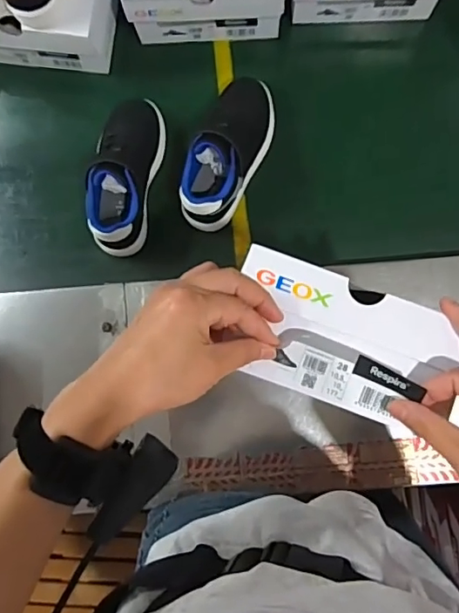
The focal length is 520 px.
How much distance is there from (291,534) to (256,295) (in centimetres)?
17.9

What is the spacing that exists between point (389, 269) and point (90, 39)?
44.8cm

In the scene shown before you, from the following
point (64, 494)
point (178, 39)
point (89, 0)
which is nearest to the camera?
point (64, 494)

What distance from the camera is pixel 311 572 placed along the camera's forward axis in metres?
0.326

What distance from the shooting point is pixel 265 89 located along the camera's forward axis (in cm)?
64.1

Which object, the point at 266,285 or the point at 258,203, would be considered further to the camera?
the point at 258,203

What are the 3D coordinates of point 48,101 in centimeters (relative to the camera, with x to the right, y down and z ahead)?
(-24.2, -27.5, 70.3)

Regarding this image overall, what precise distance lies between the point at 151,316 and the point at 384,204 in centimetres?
44.5

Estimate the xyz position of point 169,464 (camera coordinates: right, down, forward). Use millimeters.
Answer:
(-40, 107, 355)

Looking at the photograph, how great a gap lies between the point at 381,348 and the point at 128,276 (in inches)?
14.46

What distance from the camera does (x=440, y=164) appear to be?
68.7cm

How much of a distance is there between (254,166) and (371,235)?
6.82 inches

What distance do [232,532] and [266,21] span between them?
0.585 m

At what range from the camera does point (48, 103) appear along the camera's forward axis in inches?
27.67

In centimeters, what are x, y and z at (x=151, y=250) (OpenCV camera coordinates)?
(-9.7, -7.1, 65.6)

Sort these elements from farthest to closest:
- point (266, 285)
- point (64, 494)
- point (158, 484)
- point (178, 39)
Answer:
point (178, 39) → point (266, 285) → point (158, 484) → point (64, 494)

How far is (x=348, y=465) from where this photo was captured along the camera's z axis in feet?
1.974

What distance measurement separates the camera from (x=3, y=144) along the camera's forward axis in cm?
68.4

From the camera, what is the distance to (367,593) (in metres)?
0.257

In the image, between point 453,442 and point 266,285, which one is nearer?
point 453,442

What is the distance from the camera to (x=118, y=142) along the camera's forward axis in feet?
1.983

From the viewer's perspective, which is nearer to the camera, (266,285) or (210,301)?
(210,301)

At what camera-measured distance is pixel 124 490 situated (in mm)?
341
